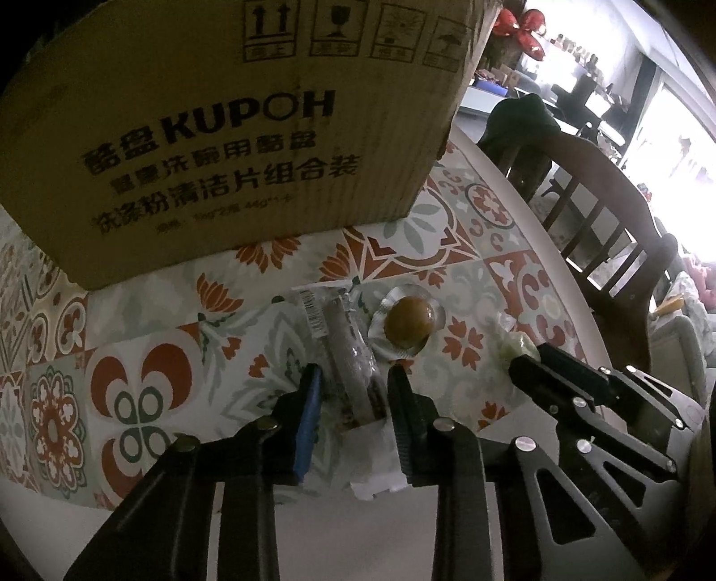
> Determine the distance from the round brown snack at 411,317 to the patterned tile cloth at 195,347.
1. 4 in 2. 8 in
1.
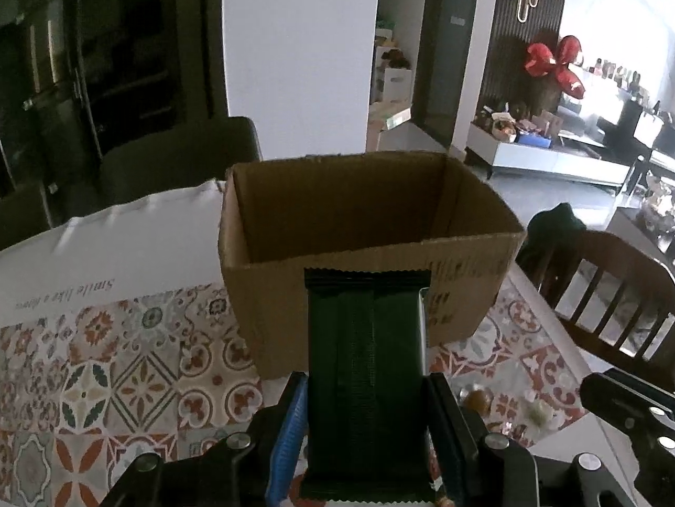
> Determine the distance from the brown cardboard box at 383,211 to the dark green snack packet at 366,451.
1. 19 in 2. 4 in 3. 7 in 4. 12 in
4.
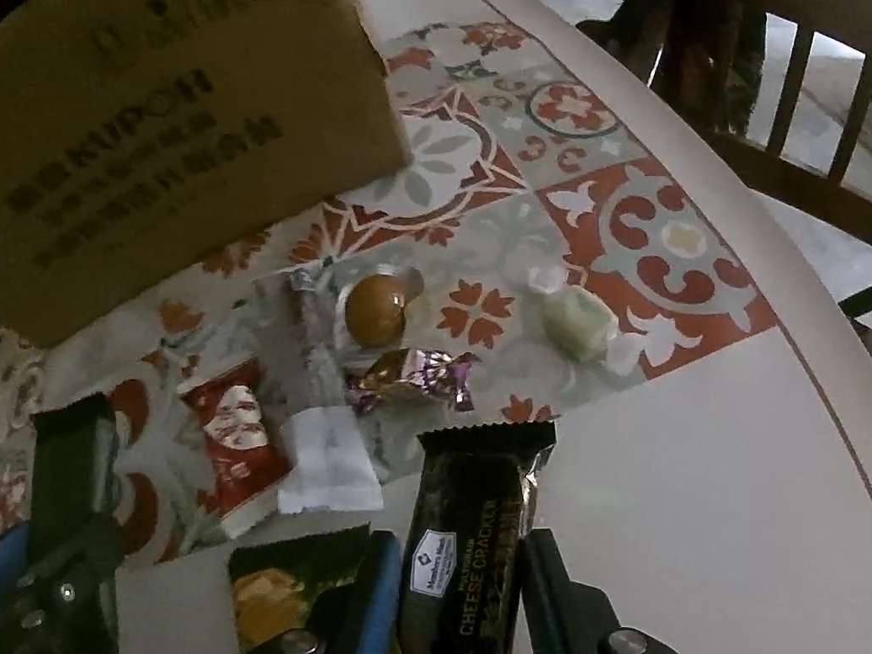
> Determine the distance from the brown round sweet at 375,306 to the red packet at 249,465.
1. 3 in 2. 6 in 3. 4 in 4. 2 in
1.
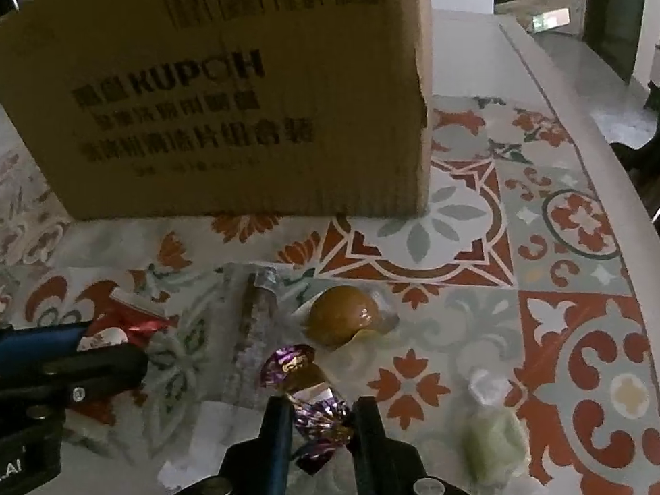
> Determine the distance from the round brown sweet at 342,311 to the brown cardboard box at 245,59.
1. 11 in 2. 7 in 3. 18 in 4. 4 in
4.
